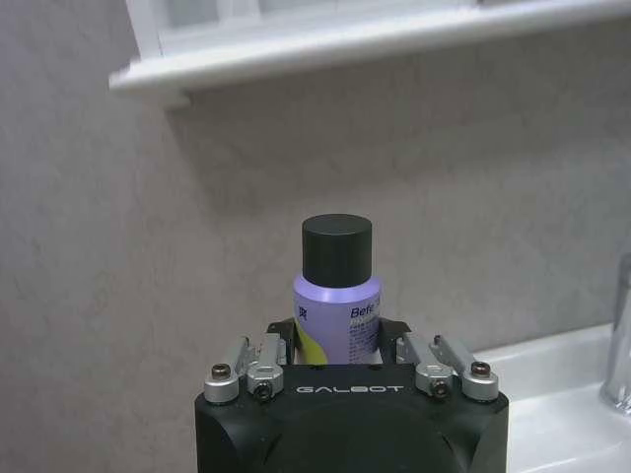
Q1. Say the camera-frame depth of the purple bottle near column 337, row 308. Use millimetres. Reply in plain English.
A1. In camera coordinates, the purple bottle near column 337, row 308 has a depth of 182 mm.

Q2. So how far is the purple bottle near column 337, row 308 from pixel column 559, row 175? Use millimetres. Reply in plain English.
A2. The estimated distance from pixel column 559, row 175 to the purple bottle near column 337, row 308 is 412 mm.

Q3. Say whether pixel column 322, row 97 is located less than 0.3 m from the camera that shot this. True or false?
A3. false

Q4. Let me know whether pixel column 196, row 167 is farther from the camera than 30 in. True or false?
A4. false

